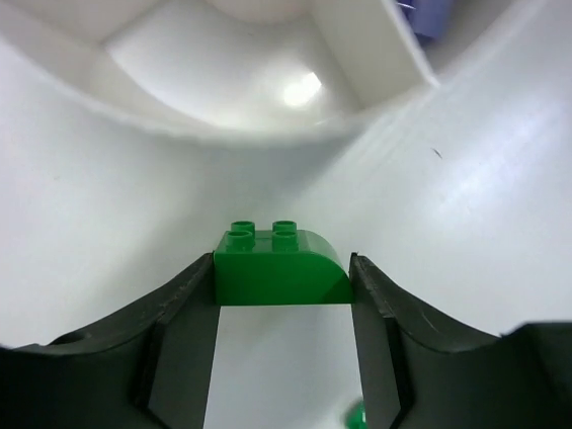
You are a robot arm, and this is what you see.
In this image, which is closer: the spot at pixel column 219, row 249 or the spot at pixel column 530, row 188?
the spot at pixel column 219, row 249
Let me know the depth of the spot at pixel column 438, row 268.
7 in
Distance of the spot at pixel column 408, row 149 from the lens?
7 in
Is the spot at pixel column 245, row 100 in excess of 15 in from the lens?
nope
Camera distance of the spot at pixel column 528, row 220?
7 in
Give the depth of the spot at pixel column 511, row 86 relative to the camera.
7 in
